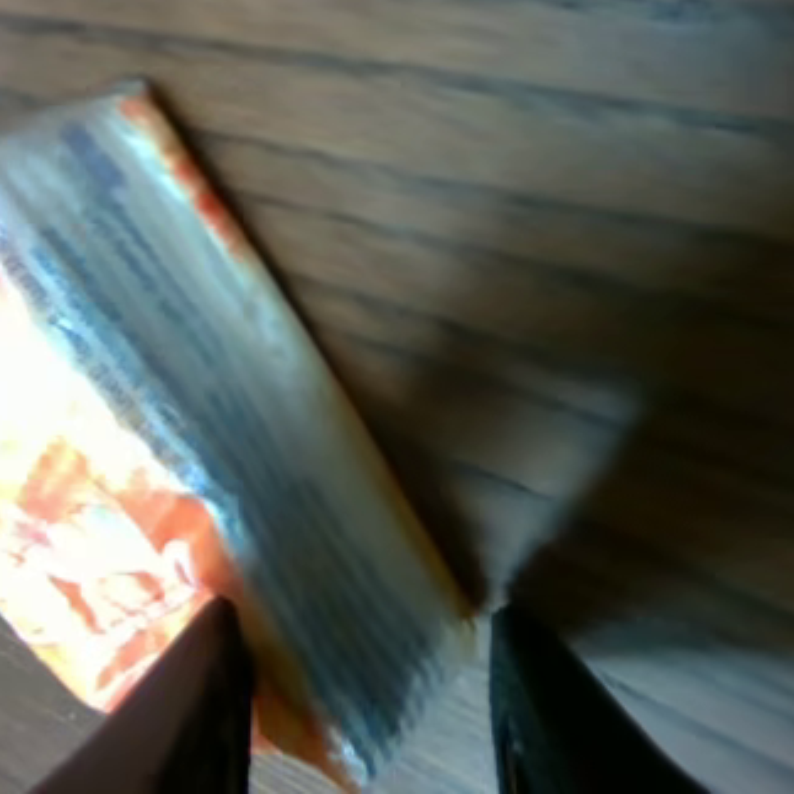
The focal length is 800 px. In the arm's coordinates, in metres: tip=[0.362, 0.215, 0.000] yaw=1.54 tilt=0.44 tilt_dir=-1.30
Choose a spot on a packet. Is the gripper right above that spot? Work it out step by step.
Packet: pixel (52, 367)
Where the gripper would land: (392, 641)
Offset right in the picture: about -0.025 m
Offset up in the picture: about 0.042 m
Picture right, in the arm's axes = (cos(yaw), sin(yaw)) = (cos(1.54), sin(1.54)) = (0.031, 1.000)
Picture up, in the arm's axes = (-sin(yaw), cos(yaw)) = (-1.000, 0.031)
Move = offset right * picture right + offset up * picture up = -0.025 * (0.031, 1.000) + 0.042 * (-1.000, 0.031) = (-0.043, -0.024) m
Target = tip + move = (0.362, 0.215) + (-0.043, -0.024) = (0.319, 0.191) m
Length of the move = sqrt((-0.043)^2 + (-0.024)^2) = 0.049 m
Lined up (within 0.02 m)? 0.049 >= 0.02, so no
